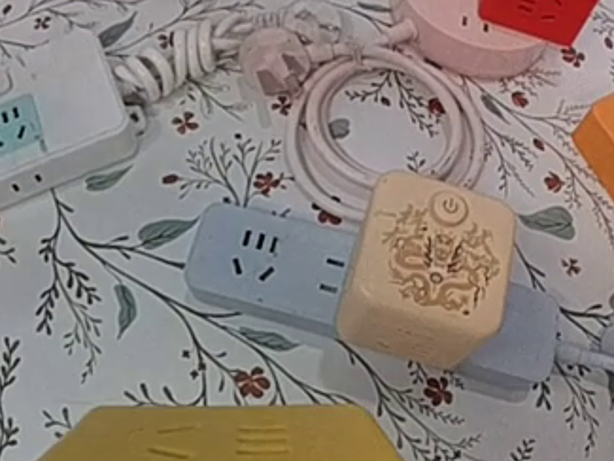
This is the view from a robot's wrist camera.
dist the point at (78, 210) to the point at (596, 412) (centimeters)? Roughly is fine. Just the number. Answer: 29
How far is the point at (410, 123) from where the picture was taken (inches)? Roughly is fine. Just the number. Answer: 14
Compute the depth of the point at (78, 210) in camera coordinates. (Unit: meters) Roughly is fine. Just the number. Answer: 0.32
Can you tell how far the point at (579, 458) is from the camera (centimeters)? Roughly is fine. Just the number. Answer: 29
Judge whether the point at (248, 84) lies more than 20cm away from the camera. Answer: Yes.
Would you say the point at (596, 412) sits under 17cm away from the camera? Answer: No.
